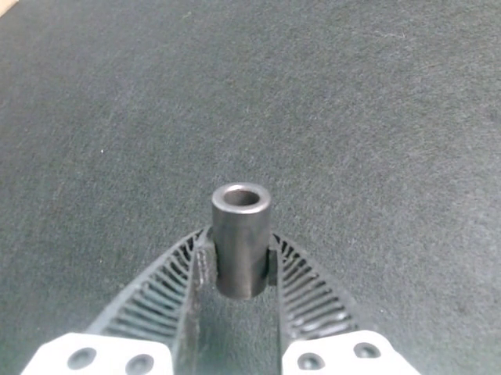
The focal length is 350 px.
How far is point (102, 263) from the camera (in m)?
0.200
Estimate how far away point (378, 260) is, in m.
0.176
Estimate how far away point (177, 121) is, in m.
0.235
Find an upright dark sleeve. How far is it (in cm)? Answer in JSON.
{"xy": [241, 226], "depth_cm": 11.2}
